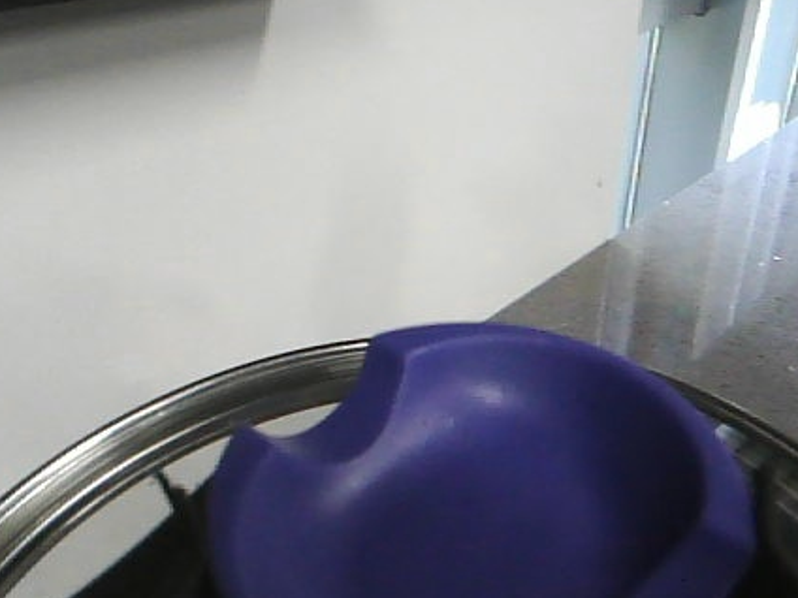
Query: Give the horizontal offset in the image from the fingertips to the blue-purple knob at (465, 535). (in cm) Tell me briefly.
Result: Probably 0.2 centimetres left.
